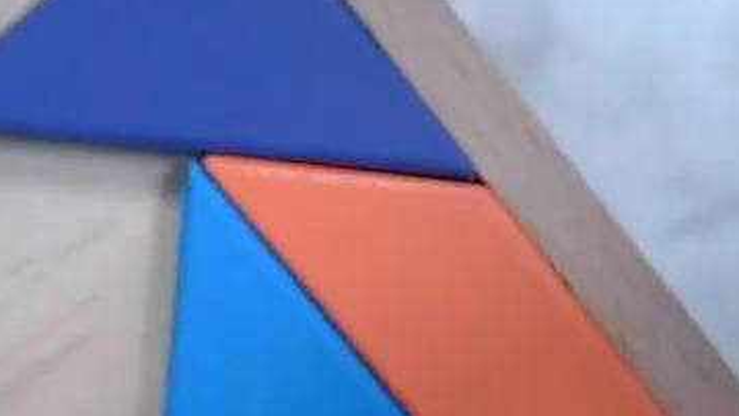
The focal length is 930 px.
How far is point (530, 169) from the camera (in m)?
0.112
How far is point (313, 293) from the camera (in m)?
0.111
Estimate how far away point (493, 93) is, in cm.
11.1
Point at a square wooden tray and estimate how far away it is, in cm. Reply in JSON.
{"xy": [583, 239], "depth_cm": 11.3}
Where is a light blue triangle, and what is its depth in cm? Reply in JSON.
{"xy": [245, 355], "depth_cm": 11.2}
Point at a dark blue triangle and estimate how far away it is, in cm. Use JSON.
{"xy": [206, 46], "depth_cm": 10.8}
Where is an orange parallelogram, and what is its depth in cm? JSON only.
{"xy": [460, 322], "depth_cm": 11.3}
